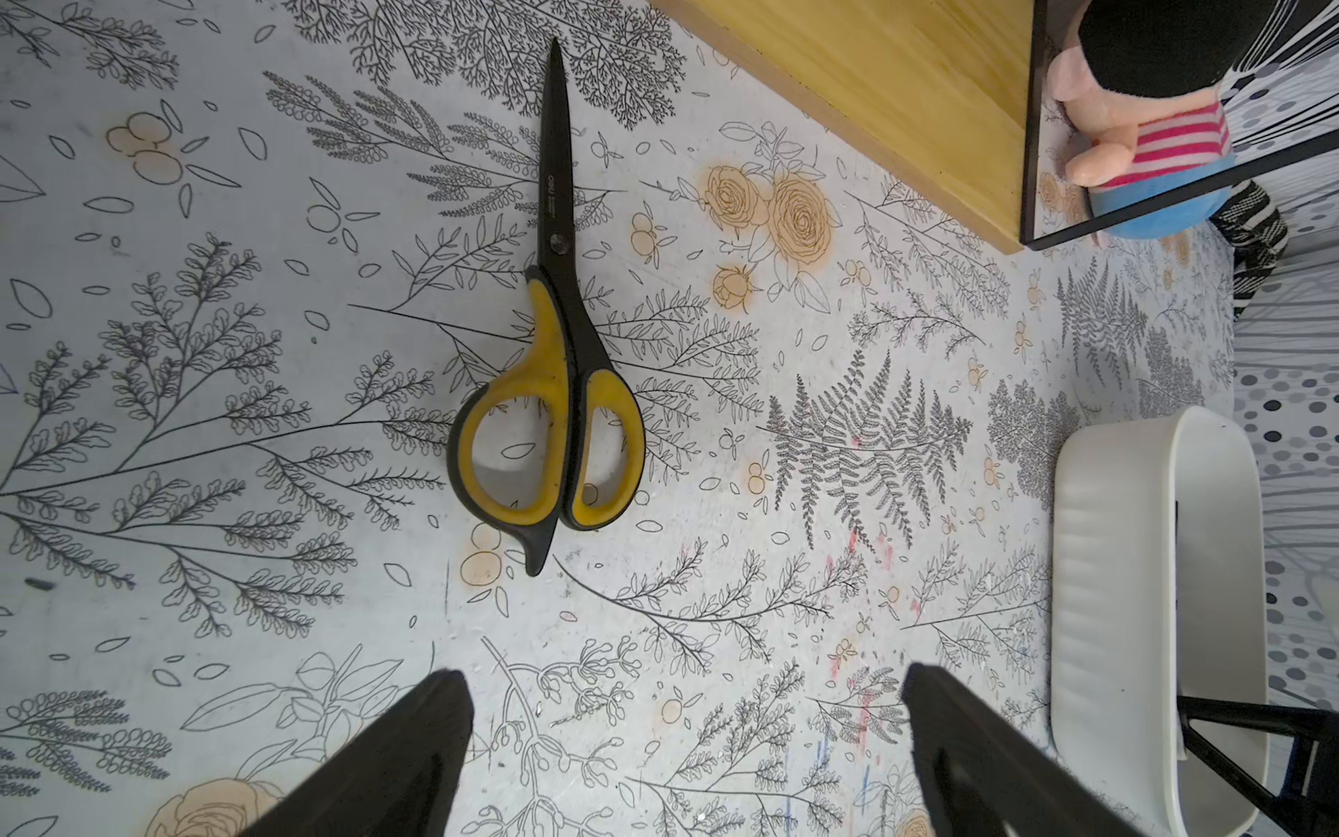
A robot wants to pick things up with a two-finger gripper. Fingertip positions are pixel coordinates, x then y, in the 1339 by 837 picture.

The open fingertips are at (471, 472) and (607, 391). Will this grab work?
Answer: No

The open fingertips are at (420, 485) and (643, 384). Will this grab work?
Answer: Yes

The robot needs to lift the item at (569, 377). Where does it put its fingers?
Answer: [[405, 435], [648, 373]]

